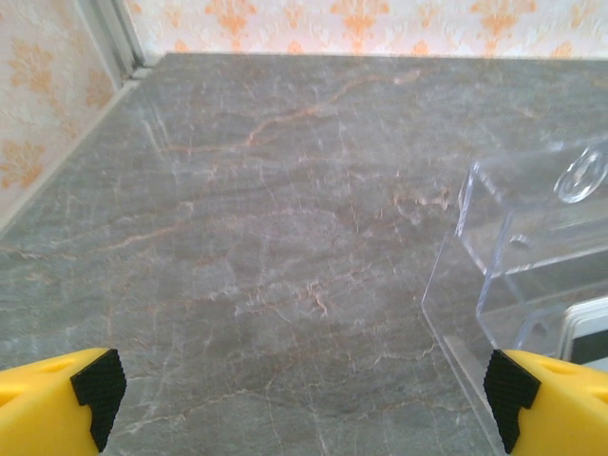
deeper object, pixel (161, 174) vs pixel (227, 331): pixel (161, 174)
depth at pixel (464, 187): 0.258 m
pixel (447, 71) distance to camera: 0.364 m
Euclidean distance pixel (464, 187) to pixel (447, 71): 0.167 m
pixel (293, 185) range from camera: 0.271 m
measured distance pixel (293, 185) to pixel (410, 174): 0.086 m
